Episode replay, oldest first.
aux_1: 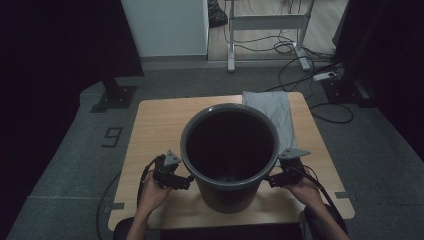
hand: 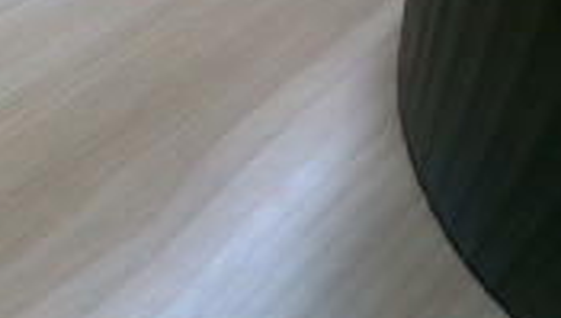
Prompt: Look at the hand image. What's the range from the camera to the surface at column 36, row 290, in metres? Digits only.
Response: 0.174

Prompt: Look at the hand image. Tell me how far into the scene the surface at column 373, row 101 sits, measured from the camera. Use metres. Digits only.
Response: 0.202

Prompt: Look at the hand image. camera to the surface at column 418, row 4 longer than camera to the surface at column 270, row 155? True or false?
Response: false

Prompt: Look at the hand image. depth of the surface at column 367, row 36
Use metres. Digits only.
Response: 0.215

